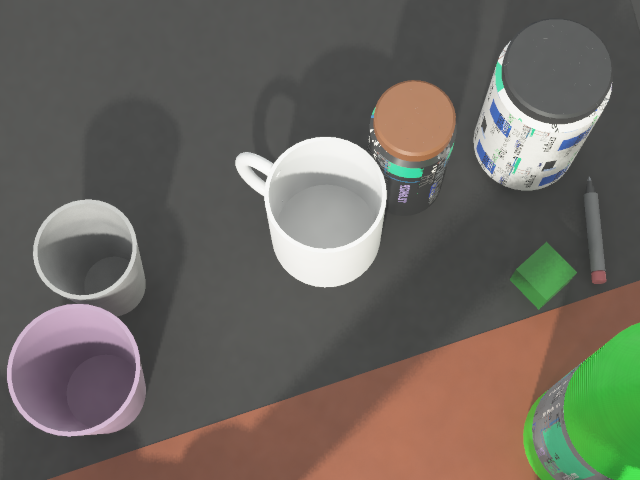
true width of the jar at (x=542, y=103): 8 cm
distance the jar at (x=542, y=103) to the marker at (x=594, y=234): 16 cm
